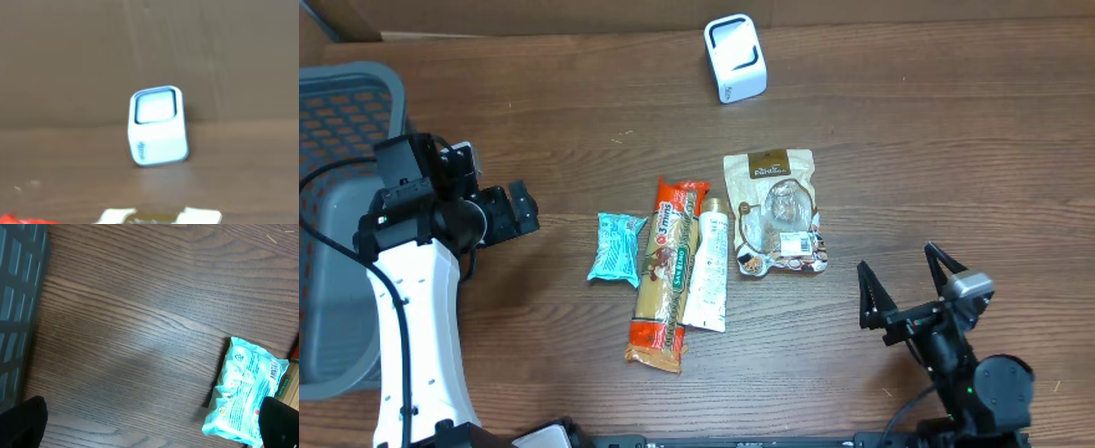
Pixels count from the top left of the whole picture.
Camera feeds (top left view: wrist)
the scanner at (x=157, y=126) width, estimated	9.3cm
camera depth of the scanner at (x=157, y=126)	54.3cm
